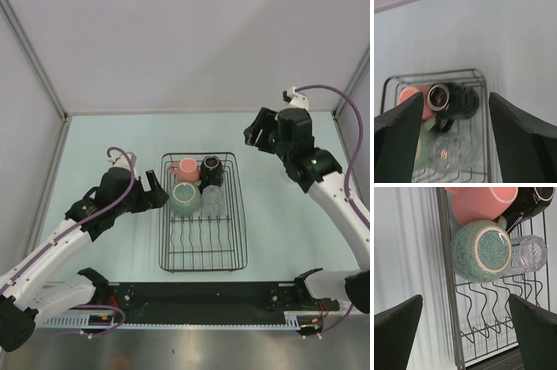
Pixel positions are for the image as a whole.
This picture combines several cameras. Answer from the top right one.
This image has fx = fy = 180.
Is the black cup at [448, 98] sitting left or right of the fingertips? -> left
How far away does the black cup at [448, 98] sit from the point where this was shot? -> 32.8 centimeters
